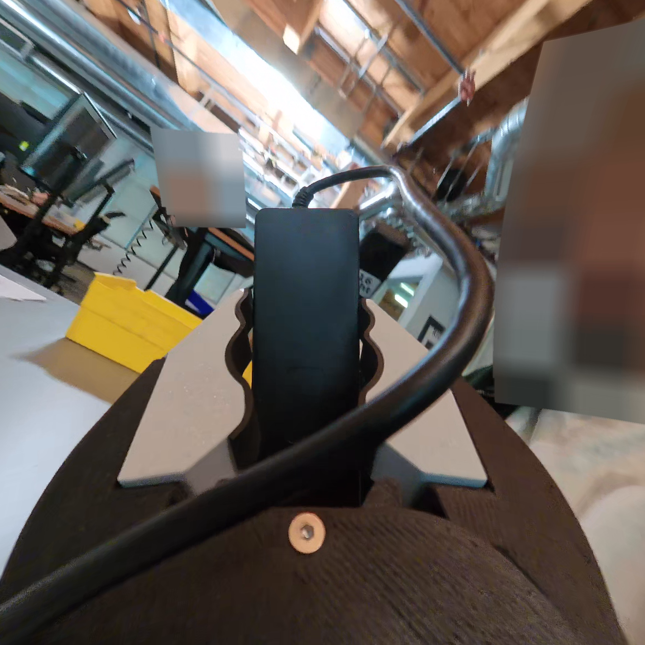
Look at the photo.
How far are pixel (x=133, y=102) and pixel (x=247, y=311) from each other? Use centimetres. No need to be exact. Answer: Approximately 625 cm.
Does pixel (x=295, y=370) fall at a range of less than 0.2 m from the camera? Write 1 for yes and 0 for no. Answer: 1
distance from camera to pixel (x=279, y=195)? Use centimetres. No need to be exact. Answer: Approximately 493 cm.
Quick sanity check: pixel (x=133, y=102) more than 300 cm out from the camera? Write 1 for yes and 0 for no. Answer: 1
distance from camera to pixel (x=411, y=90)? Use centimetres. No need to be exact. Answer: Approximately 289 cm.
